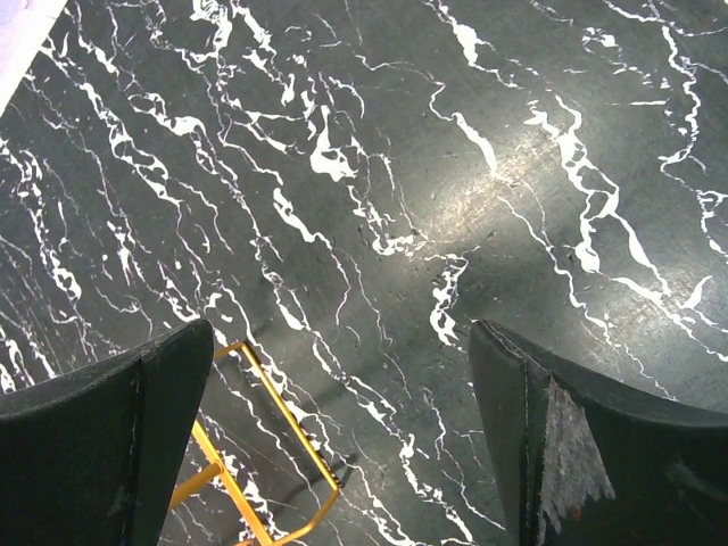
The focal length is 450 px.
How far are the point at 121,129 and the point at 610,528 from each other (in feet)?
1.500

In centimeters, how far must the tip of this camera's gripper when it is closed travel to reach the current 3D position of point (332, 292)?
20.3

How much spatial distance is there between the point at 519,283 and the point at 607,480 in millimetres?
243

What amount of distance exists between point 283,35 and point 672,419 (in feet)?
1.171

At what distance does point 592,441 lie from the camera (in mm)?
75

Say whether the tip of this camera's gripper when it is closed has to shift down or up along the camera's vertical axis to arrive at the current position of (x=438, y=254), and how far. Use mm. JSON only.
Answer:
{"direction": "up", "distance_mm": 33}

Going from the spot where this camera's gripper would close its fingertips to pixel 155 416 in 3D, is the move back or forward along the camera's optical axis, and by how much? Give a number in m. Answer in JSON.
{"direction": "back", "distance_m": 0.045}

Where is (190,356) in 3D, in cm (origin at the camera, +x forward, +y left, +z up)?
(12.8, 5.0, -2.3)

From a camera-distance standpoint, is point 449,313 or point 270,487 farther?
point 270,487

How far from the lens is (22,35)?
41.9 cm

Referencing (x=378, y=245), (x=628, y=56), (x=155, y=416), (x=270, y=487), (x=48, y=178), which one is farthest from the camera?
(x=48, y=178)

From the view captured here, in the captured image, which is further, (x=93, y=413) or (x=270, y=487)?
(x=270, y=487)

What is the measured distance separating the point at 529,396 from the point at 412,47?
27.6 centimetres

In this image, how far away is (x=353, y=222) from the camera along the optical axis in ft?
1.108

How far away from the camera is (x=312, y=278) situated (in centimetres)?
35.6

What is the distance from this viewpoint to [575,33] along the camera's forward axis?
10.67 inches

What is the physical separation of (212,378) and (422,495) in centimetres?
20.8

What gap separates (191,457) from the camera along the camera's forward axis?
1.401 ft

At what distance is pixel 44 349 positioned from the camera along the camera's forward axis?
0.480m

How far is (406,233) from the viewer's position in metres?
0.325

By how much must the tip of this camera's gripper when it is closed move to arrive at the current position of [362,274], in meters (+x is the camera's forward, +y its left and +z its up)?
(0.192, -0.006, 0.019)

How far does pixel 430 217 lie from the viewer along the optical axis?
1.041ft

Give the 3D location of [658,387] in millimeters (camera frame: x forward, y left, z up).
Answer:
(280, -185, -69)

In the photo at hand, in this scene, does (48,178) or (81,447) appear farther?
(48,178)

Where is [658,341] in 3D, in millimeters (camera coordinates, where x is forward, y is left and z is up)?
(278, -184, -40)

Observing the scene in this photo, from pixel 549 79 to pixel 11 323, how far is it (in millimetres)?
581

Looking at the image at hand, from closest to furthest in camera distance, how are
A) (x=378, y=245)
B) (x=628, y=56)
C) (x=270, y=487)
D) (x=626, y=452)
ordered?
(x=626, y=452) → (x=628, y=56) → (x=378, y=245) → (x=270, y=487)
